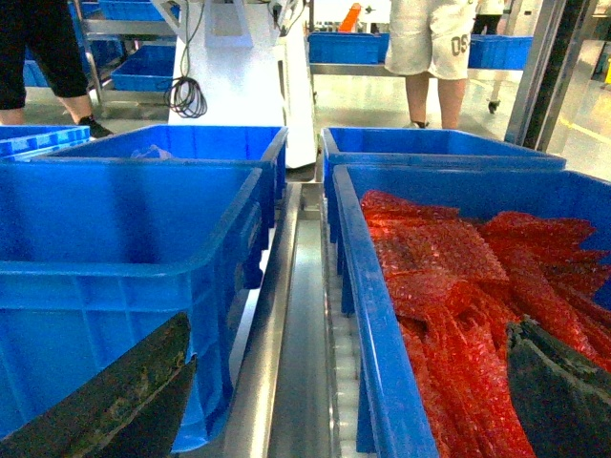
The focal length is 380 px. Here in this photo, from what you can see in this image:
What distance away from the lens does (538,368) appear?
87mm

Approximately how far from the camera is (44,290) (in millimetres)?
237

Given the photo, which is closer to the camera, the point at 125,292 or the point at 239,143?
the point at 125,292

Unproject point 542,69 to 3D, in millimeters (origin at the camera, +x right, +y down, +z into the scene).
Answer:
(448, -328, 738)

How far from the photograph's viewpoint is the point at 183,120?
4.145 feet

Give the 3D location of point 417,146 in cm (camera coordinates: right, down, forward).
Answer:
(27.8, -24.1, 101.2)

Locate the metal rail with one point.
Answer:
(297, 325)

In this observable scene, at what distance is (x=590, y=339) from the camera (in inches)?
13.72

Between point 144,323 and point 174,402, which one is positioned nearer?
point 174,402

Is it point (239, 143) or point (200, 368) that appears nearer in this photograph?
point (200, 368)

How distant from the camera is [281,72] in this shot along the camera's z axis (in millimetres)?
1271

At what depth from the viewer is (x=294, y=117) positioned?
1337 millimetres

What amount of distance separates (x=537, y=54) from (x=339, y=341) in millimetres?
687

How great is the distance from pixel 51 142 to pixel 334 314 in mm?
768

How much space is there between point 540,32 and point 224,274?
2.513ft

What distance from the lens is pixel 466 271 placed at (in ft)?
1.311

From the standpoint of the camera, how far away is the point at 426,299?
1.139 ft

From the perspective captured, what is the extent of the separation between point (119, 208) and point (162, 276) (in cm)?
38.4
